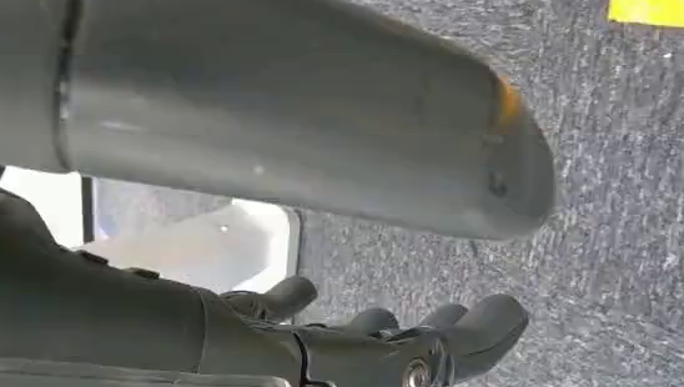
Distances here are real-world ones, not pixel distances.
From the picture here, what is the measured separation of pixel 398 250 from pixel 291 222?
12.89 inches

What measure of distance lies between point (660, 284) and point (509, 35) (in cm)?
34.4

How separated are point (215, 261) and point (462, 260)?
54.2 centimetres

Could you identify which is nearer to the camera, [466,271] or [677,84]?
[677,84]

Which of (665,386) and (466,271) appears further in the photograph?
(466,271)

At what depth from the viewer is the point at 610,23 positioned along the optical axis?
1.851 feet

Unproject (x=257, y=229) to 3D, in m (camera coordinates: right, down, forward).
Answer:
(-0.187, 0.079, 1.227)

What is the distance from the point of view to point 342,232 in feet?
3.388

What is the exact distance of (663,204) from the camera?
1.782 feet

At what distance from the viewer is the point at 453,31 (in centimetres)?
75.1

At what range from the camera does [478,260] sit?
0.766m

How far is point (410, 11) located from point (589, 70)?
1.045 feet

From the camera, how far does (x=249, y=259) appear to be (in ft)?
3.859

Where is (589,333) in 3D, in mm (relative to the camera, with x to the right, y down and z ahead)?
(298, 169, 636)

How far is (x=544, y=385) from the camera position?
70.1 centimetres

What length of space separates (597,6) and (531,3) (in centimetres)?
8.9

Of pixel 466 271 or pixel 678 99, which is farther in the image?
pixel 466 271

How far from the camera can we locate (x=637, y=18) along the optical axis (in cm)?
54.0

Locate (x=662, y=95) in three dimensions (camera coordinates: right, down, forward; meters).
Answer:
(0.328, -0.100, 0.530)

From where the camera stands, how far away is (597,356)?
2.070 ft

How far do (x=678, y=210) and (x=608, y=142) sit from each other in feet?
0.334
